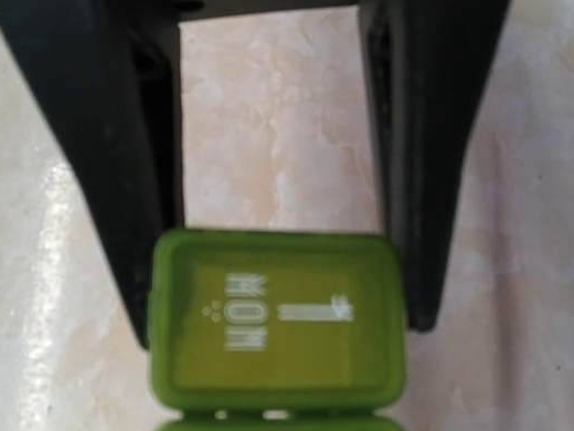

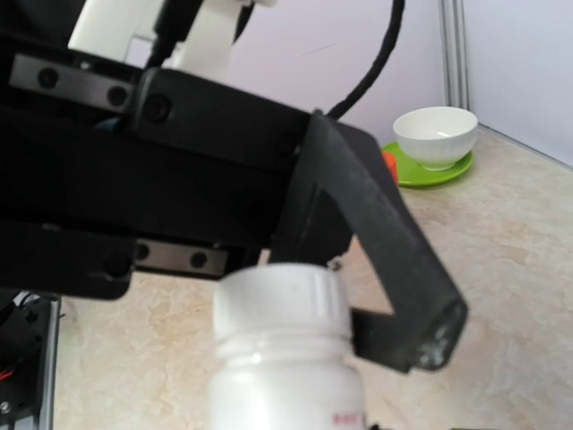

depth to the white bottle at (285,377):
0.078 m.
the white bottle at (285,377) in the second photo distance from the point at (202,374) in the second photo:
0.374 m.
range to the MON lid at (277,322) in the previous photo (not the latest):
0.084 m.
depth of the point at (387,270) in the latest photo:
0.095 m.
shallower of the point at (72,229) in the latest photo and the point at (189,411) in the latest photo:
The point at (72,229) in the latest photo.
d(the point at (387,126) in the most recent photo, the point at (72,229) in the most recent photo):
0.752 m.
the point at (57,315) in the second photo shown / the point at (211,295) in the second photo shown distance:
0.212 m.
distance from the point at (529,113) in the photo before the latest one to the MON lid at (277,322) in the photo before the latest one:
0.235 m.
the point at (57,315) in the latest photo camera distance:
0.546 m.
